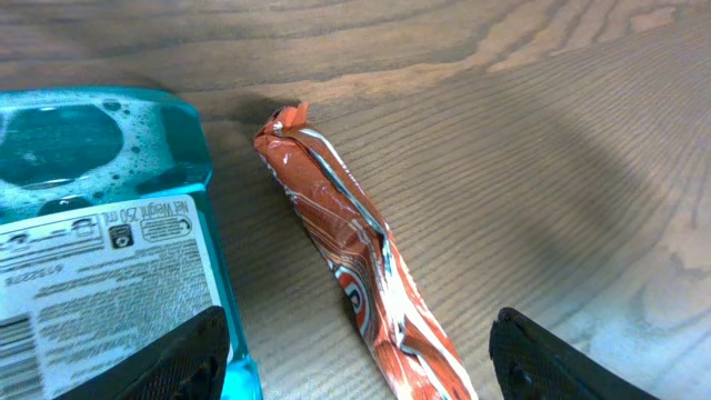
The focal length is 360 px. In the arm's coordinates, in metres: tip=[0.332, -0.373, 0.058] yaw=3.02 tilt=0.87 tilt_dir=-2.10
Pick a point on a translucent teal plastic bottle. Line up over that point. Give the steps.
Translucent teal plastic bottle: at (102, 145)
Where the gripper would land: (291, 324)
Offset right in the image ≈ -0.071 m
Offset up in the image ≈ 0.050 m
Image right, in the arm's axes = (cos(yaw), sin(yaw)) = (cos(3.02), sin(3.02)) = (-0.993, 0.121)
Image up, in the arm's axes = (-sin(yaw), cos(yaw)) = (-0.121, -0.993)
Move = offset right · image right + offset up · image up = -0.071 · (-0.993, 0.121) + 0.050 · (-0.121, -0.993) = (0.064, -0.058) m
Goal = tip + move = (0.332, -0.373) + (0.064, -0.058) = (0.396, -0.431) m
Length of the move = √(0.064² + (-0.058)²) = 0.086 m
Lined up before moving (within 0.02 m)? 0.086 ≥ 0.02, so no
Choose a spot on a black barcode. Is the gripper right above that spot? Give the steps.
Black barcode: at (20, 378)
Where the gripper would land: (291, 324)
Offset right in the image ≈ -0.075 m
Offset up in the image ≈ -0.012 m
Image right, in the arm's axes = (cos(yaw), sin(yaw)) = (cos(3.02), sin(3.02)) = (-0.993, 0.121)
Image up, in the arm's axes = (-sin(yaw), cos(yaw)) = (-0.121, -0.993)
Move = offset right · image right + offset up · image up = -0.075 · (-0.993, 0.121) + (-0.012) · (-0.121, -0.993) = (0.076, 0.003) m
Goal = tip + move = (0.332, -0.373) + (0.076, 0.003) = (0.408, -0.370) m
Length of the move = √(0.076² + 0.003²) = 0.076 m
Lined up (within 0.02 m)? 0.076 ≥ 0.02, so no
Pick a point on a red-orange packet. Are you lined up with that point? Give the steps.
Red-orange packet: at (411, 346)
Where the gripper would land: (291, 324)
Offset right in the image ≈ 0.040 m
Offset up in the image ≈ -0.008 m
Image right, in the arm's axes = (cos(yaw), sin(yaw)) = (cos(3.02), sin(3.02)) = (-0.993, 0.121)
Image up, in the arm's axes = (-sin(yaw), cos(yaw)) = (-0.121, -0.993)
Move = offset right · image right + offset up · image up = 0.040 · (-0.993, 0.121) + (-0.008) · (-0.121, -0.993) = (-0.039, 0.013) m
Goal = tip + move = (0.332, -0.373) + (-0.039, 0.013) = (0.293, -0.360) m
Length of the move = √((-0.039)² + 0.013²) = 0.041 m
Lined up (within 0.02 m)? 0.041 ≥ 0.02, so no
